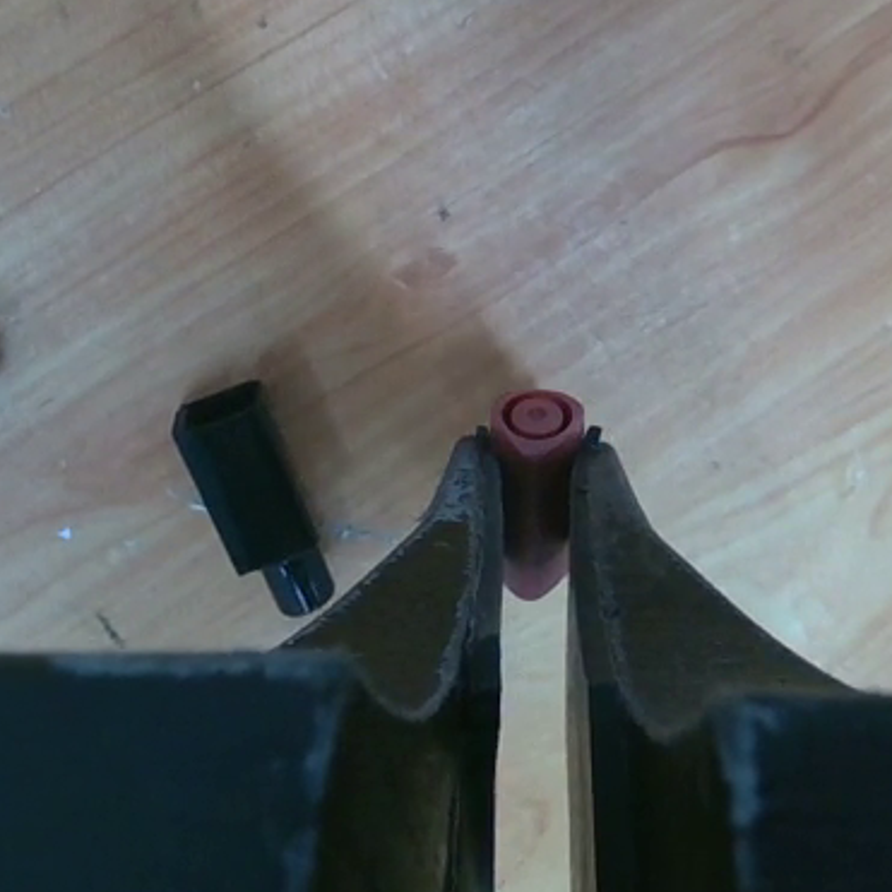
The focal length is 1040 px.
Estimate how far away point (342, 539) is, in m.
0.16
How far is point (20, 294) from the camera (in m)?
0.14
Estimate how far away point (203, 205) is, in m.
0.14
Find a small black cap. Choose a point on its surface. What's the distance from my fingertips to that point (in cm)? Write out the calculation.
Where the fingertips would meet: at (542, 463), depth ≈ 14.9 cm
Small black cap: at (224, 433), depth ≈ 13.8 cm
Ahead = object depth - fingertip depth = 13.8 - 14.9 = -1.1 cm
Right of the fingertips ≈ -4.2 cm
Down from the fingertips ≈ -0.5 cm
Straight-line distance = √(ahead² + right² + down²) = √((-1.1)² + (-4.2)² + (-0.5)²) = 4.4 cm
